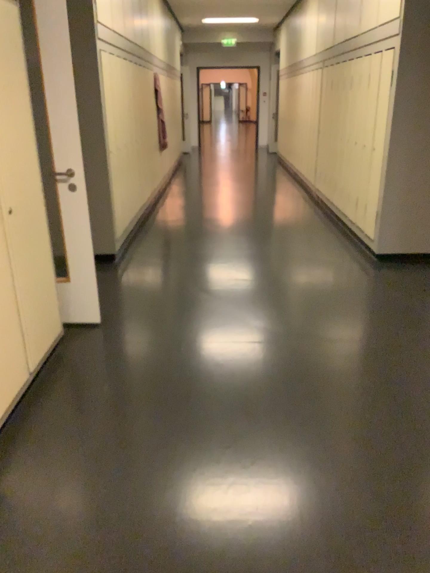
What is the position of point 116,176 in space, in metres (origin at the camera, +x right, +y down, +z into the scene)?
(-0.89, -0.95, 4.41)

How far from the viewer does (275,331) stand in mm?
3068

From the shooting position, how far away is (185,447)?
6.76 ft

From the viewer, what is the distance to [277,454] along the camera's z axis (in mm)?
2016

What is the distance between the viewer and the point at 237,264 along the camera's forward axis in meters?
4.29

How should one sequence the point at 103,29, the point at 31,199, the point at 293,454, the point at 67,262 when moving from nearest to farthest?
1. the point at 293,454
2. the point at 31,199
3. the point at 67,262
4. the point at 103,29

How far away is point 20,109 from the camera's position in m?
2.26

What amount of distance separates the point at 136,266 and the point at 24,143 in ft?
6.69

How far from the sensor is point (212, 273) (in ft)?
13.4

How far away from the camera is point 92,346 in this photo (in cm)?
290

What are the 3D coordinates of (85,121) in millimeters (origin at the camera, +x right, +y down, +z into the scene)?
(-979, -1210, 3652)

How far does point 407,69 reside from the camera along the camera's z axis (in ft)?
12.5

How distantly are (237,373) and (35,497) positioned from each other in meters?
1.17

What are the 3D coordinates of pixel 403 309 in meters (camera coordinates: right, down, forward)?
(1.32, 0.20, 3.37)

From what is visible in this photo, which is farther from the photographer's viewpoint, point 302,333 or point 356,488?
point 302,333

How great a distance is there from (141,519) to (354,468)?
2.82 feet

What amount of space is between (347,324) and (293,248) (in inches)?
66.4

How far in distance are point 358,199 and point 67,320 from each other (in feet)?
10.1

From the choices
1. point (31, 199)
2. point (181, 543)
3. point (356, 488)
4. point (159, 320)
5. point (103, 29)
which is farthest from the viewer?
point (103, 29)

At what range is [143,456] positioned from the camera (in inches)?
79.1

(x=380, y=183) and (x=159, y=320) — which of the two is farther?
(x=380, y=183)

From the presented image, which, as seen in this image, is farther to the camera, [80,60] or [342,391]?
[80,60]

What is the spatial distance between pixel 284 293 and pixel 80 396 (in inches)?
70.5
